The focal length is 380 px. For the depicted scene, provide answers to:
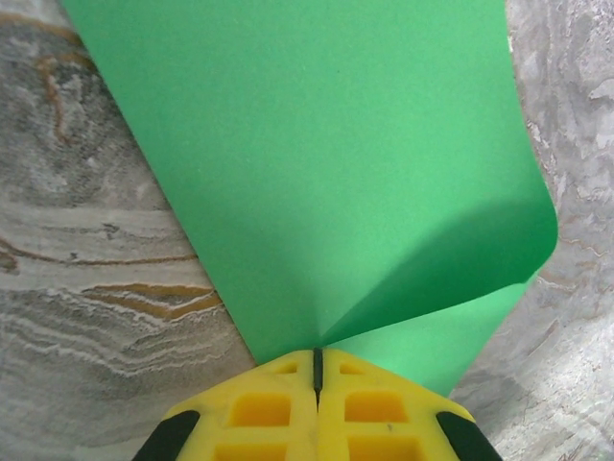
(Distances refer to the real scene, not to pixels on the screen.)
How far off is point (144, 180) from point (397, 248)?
0.065m

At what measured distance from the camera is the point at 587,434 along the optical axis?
9.81 inches

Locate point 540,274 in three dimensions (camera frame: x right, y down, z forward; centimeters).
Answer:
(9.3, 1.7, 15.1)

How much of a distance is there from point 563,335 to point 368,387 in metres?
0.158

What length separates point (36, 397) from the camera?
63mm

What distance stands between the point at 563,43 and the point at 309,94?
0.097m

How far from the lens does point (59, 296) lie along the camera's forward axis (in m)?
0.060

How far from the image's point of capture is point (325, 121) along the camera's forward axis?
0.078m

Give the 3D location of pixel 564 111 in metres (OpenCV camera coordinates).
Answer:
(0.087, -0.041, 0.129)

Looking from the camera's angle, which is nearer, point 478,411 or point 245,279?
point 245,279

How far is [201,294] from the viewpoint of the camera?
0.074 meters

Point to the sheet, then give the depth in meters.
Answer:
[316, 154], 0.079 meters

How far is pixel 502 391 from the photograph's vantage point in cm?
16.1

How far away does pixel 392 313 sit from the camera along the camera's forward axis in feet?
0.351

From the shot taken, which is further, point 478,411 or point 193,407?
point 478,411

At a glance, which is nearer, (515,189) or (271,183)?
(271,183)

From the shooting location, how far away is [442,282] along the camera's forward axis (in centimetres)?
11.6

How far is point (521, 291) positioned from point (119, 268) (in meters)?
0.142
